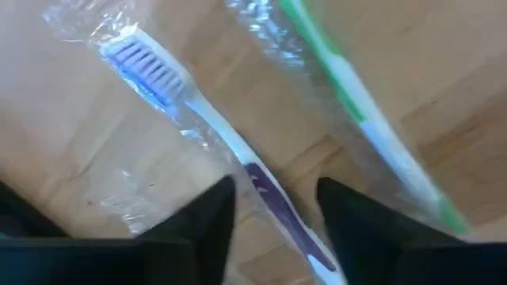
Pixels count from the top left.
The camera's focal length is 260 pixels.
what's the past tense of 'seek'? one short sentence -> The past tense of 'seek' is 'sought'.
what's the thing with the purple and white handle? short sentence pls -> It's a toothbrush in a clear plastic wrapper.
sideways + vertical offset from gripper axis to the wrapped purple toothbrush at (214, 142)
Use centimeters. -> 2.2 left and 3.0 up
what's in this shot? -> Two toothbrushes in clear plastic wrappers, one purple and white and one green and white, lie on a brown wood-look surface with dark gripper fingers at the bottom edge.
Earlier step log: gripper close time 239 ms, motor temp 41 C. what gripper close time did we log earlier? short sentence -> The logged gripper close time was 239 ms.
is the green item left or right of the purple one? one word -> Right
